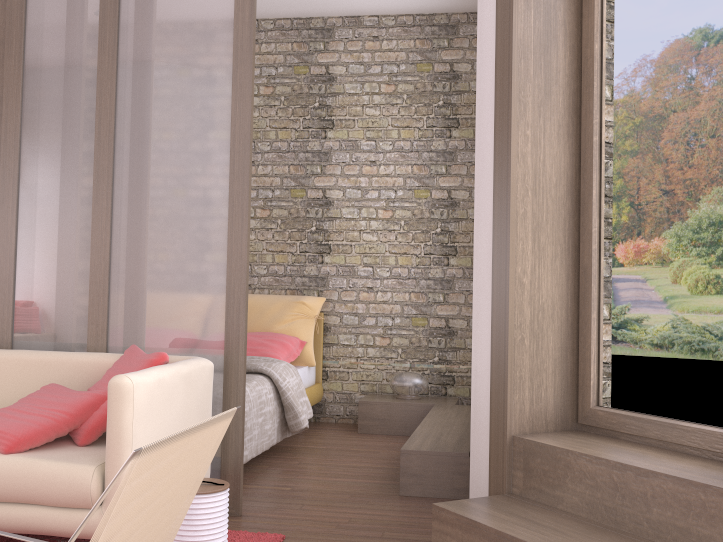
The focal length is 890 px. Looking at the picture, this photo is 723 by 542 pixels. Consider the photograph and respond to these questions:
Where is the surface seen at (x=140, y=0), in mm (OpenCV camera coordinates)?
(-1092, -1336, 4350)

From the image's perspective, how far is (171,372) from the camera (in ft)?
11.7

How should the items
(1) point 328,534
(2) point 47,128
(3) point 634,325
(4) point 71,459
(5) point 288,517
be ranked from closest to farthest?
(4) point 71,459
(3) point 634,325
(1) point 328,534
(5) point 288,517
(2) point 47,128

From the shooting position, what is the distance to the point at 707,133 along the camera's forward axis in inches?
132

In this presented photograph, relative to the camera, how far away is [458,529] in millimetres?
3388

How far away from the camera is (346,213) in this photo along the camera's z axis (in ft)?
23.1

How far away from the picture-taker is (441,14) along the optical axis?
6.92 metres

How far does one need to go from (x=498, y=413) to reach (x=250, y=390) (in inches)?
72.6

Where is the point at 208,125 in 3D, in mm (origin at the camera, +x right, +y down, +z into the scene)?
(-739, -704, 4275)

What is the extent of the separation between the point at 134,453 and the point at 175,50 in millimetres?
2919

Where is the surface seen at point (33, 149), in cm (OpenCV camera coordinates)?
(-166, -62, 450)

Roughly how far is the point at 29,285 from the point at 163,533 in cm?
251

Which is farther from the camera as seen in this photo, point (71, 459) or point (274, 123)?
point (274, 123)

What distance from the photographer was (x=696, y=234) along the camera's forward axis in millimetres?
3383

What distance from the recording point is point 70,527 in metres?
3.23

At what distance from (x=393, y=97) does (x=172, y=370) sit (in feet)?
13.0

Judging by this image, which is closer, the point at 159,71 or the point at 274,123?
the point at 159,71

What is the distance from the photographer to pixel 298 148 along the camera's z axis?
711 centimetres

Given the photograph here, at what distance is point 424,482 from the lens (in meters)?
4.64

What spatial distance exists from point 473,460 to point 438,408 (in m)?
2.24

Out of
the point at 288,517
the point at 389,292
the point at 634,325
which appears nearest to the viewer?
the point at 634,325

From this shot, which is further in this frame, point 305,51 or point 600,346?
point 305,51

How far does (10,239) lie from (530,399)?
8.80 feet
